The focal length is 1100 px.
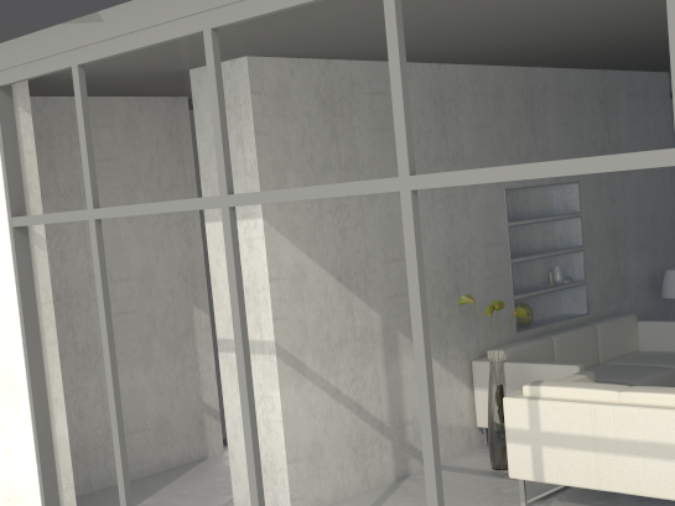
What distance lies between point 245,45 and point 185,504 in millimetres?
2745

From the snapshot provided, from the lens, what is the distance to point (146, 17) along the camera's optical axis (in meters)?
4.65

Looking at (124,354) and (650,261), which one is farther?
(650,261)

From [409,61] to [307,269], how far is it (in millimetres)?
1518

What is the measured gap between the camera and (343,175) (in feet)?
20.7

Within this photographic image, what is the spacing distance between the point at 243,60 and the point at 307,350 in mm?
1612

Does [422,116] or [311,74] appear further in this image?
[422,116]

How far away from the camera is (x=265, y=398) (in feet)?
19.7

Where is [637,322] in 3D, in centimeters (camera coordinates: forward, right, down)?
(820, 224, 52)

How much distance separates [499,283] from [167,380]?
2.33 m

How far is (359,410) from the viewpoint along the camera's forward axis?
6.36 m

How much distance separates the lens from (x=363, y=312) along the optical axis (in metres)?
6.40

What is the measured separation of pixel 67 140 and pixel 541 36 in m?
2.97

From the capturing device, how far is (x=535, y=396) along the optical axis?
5699 millimetres

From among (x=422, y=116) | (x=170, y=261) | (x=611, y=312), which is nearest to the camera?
(x=422, y=116)

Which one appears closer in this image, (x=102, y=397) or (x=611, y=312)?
(x=102, y=397)

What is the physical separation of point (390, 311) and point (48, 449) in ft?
6.99

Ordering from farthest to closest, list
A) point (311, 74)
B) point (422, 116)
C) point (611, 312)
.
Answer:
point (611, 312)
point (422, 116)
point (311, 74)

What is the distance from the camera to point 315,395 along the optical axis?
6099 millimetres

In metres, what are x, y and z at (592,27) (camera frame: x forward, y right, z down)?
(5.94, 1.37, -1.21)

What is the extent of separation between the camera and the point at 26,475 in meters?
5.77

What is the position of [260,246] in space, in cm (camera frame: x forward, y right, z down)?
(589, -41, -3)

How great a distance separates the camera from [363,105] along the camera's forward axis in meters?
6.46
